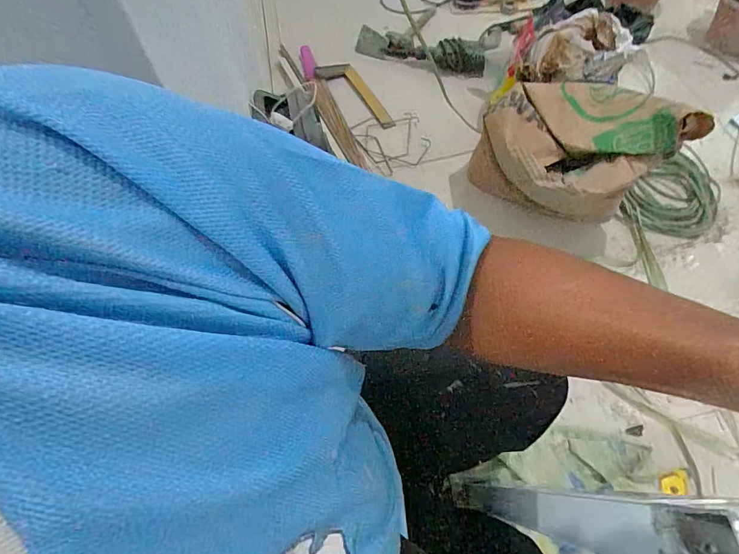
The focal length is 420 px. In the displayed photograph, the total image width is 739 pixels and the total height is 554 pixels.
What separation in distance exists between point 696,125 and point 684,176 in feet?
1.234

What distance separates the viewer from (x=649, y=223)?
3.196 ft

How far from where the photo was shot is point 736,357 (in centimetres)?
21.3

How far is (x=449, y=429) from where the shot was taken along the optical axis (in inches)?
20.99

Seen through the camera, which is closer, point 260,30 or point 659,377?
point 659,377

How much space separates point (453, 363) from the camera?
1.702ft

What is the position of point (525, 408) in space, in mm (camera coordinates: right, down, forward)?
(211, 176, 563)

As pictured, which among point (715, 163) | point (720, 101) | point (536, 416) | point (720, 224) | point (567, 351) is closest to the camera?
point (567, 351)

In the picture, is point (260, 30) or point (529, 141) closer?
point (529, 141)

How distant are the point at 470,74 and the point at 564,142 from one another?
0.585 meters

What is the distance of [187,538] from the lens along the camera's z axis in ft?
0.616

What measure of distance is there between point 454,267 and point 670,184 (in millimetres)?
993

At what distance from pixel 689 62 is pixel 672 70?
50 mm

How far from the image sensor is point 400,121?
1.159 metres

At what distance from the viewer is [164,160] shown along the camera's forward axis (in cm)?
19.4

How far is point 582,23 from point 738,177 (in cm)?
55.7

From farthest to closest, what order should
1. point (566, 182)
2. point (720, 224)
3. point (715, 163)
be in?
1. point (715, 163)
2. point (720, 224)
3. point (566, 182)

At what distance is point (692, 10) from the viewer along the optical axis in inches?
56.08

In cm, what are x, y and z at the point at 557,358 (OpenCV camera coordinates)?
(13.1, 5.6, 28.8)

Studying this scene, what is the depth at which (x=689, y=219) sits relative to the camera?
96.3cm

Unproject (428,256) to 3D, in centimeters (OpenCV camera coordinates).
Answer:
(4.1, -1.4, 28.2)

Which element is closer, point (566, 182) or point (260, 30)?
point (566, 182)

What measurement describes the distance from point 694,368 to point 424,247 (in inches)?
6.66
